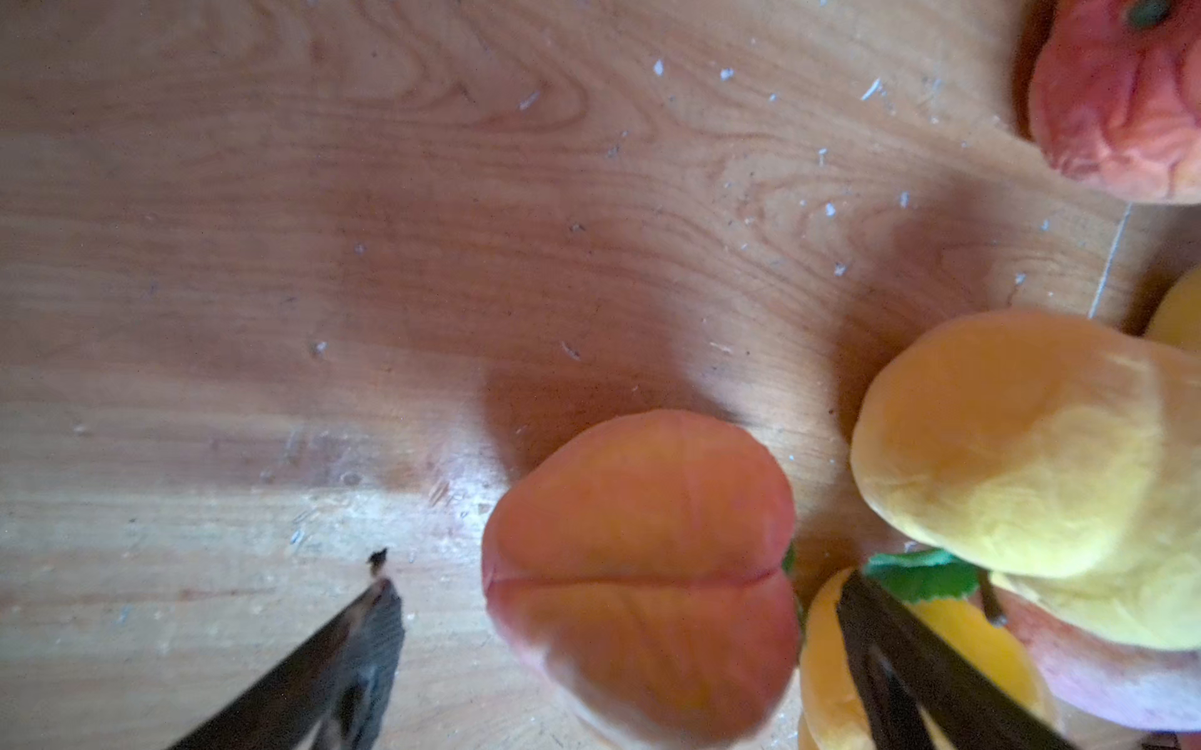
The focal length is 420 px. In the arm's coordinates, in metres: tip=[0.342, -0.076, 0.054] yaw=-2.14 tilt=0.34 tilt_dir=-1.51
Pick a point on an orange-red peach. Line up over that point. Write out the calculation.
Orange-red peach: at (640, 570)
Where the gripper would land: (607, 600)
Gap right in the picture: about 0.001 m
Gap up in the picture: about 0.021 m
Picture right, in the arm's axes = (cos(yaw), sin(yaw)) = (cos(-2.14), sin(-2.14)) = (-0.539, -0.842)
Picture up, in the arm's axes = (-sin(yaw), cos(yaw)) = (0.842, -0.539)
Move = gap right * picture right + gap up * picture up = 0.001 * (-0.539, -0.842) + 0.021 * (0.842, -0.539) = (0.017, -0.012) m
Target = tip + move = (0.342, -0.076) + (0.017, -0.012) = (0.359, -0.088) m
Length of the move = sqrt(0.017^2 + (-0.012)^2) = 0.021 m
Lined up before the move (within 0.02 m)? 0.021 >= 0.02, so no
